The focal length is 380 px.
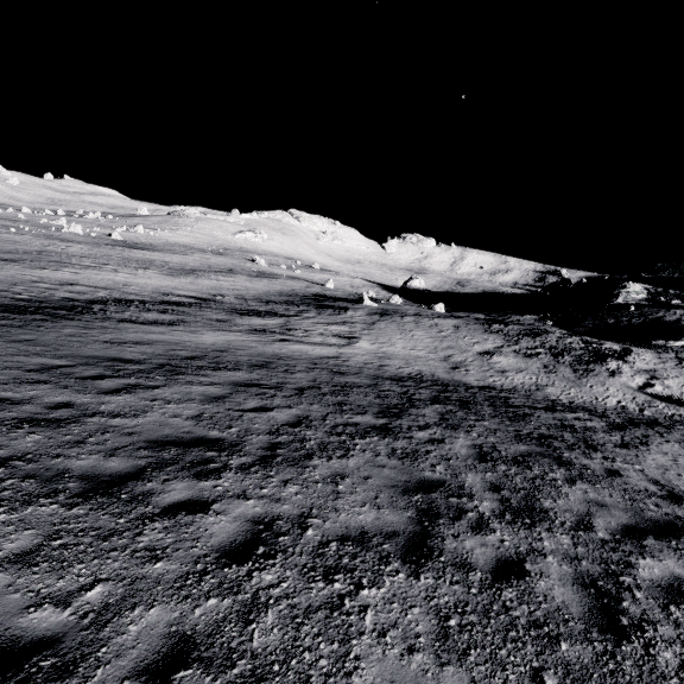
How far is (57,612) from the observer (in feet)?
10.3

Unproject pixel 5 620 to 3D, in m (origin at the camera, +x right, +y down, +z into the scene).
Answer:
(-2.70, 2.23, 2.98)

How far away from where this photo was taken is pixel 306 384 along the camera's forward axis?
1190cm

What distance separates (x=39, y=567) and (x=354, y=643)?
3.02 m

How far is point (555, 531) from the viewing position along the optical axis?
5.96 meters

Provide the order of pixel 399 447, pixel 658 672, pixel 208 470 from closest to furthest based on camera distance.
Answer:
pixel 658 672 < pixel 208 470 < pixel 399 447

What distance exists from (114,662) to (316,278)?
68973 mm

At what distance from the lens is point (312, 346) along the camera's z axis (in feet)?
62.1

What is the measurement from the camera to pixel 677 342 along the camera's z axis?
1194 inches

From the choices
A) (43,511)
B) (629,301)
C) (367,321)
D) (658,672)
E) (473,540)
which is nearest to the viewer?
(658,672)

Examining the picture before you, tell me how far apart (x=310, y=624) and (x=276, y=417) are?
5272 mm

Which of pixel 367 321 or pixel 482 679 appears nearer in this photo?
pixel 482 679

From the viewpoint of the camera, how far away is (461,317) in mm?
33960

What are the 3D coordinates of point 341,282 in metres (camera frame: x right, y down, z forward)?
(-0.17, -11.61, 73.30)

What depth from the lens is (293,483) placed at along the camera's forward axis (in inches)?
233

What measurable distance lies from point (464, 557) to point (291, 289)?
131 ft

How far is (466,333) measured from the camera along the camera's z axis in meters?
26.7

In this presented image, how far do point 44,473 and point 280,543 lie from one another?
3.32 metres

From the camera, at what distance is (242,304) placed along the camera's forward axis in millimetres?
27677

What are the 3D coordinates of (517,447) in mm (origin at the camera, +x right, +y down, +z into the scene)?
(4289, 2576, 9496)

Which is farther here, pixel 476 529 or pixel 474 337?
pixel 474 337

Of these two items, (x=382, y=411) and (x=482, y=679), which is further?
(x=382, y=411)

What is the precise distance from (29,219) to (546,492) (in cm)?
8558
